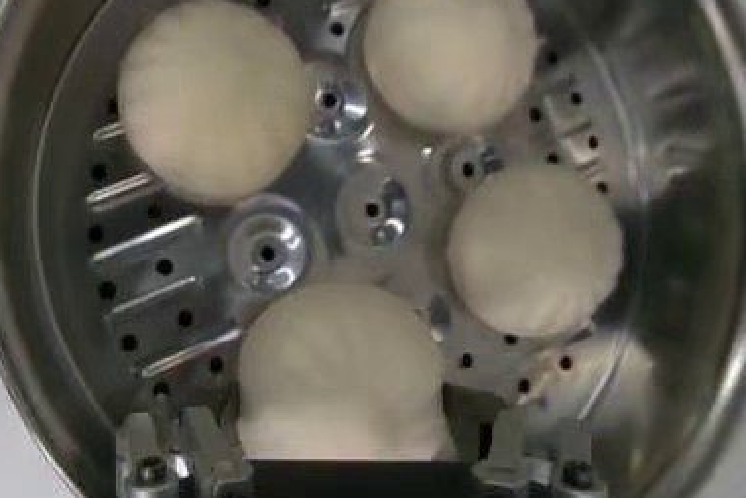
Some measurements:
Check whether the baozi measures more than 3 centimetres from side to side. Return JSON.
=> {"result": true}
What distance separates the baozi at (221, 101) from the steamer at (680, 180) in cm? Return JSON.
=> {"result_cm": 20.2}
